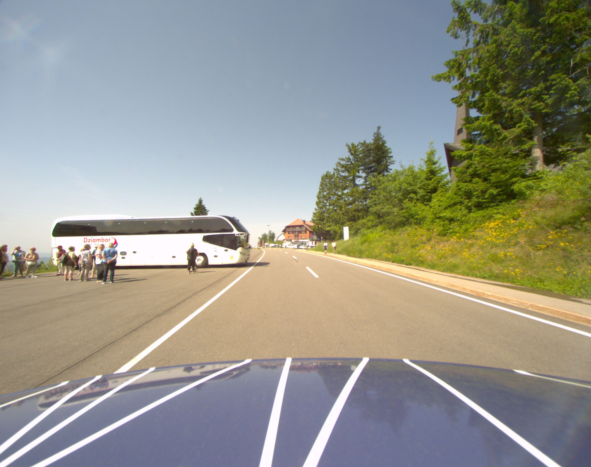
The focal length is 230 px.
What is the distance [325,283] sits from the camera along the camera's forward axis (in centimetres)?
903

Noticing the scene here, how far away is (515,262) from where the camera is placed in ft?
29.0

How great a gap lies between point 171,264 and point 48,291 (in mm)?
5976

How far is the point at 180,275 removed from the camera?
12.1 m

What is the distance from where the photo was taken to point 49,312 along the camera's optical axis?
5.76 meters

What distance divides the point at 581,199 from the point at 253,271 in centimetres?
1346

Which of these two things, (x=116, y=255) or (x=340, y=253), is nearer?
(x=116, y=255)

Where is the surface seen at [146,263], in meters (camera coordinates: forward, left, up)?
(14.25, 9.56, -1.93)

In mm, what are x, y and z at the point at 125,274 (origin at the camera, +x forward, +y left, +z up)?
(12906, 9945, -2389)

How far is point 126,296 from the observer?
740 cm

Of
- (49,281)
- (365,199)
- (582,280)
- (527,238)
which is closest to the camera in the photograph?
(582,280)

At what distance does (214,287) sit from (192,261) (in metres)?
4.05

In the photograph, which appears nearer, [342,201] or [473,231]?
[473,231]

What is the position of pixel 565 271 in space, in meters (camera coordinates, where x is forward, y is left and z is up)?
(7.18, -8.29, -1.19)

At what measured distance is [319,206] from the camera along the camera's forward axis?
5787 centimetres

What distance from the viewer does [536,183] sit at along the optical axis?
12.6 metres

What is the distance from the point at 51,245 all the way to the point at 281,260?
15.9 metres

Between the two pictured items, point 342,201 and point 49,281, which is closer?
point 49,281

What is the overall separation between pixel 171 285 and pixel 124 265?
7745 millimetres

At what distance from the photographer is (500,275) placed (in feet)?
28.6

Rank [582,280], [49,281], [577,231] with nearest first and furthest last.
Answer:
[582,280] → [577,231] → [49,281]

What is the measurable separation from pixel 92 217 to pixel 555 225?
2432 centimetres

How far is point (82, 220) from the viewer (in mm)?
14602
